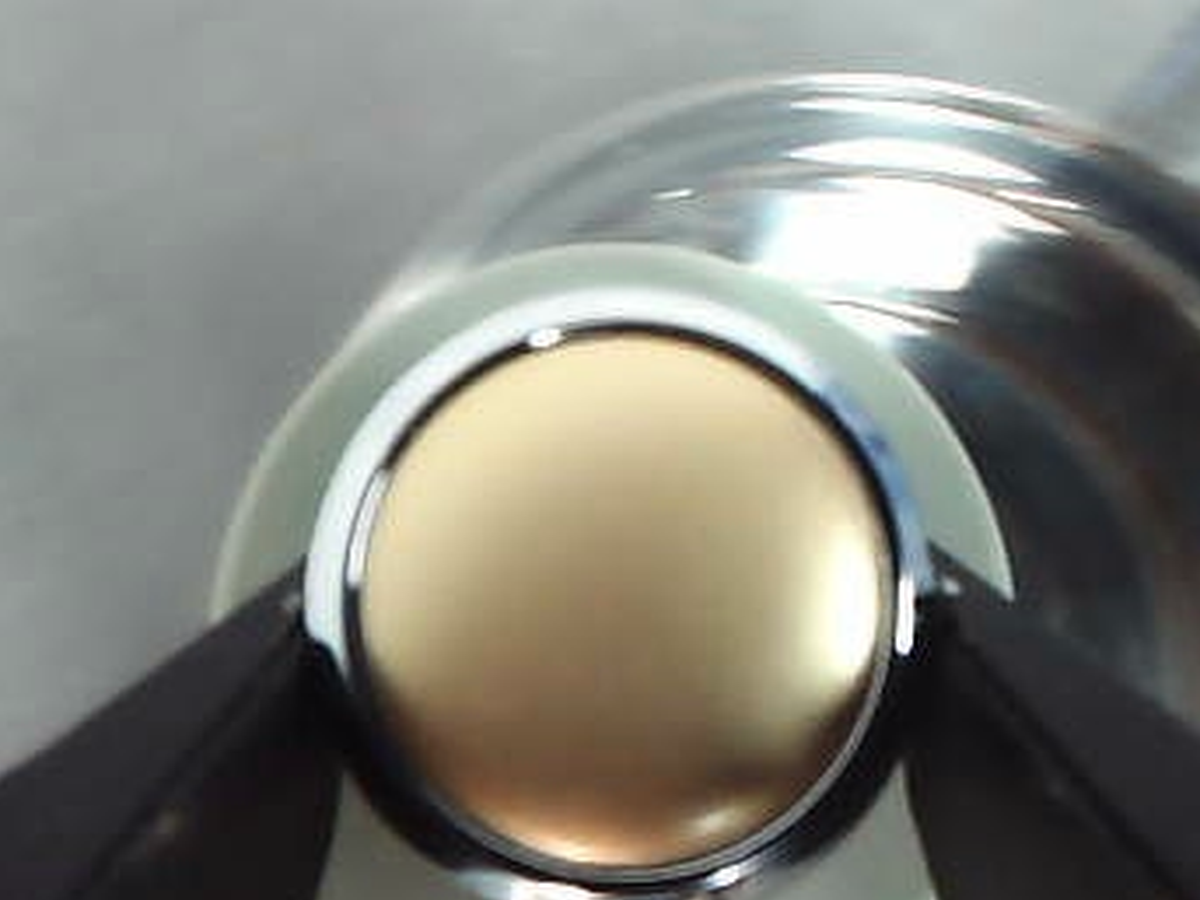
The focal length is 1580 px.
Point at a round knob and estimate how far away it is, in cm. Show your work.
Pixel: (631, 537)
Endpoints: (626, 334), (626, 870)
Span in the image = 870 - 334 = 536 px
Actual span ≈ 3.6 cm
Depth = focal length * actual span / span in the image = 1580 * 3.6 / 536 = 10.6 cm
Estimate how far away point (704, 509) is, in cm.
10.9
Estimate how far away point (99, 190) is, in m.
0.433
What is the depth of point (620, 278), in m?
0.124
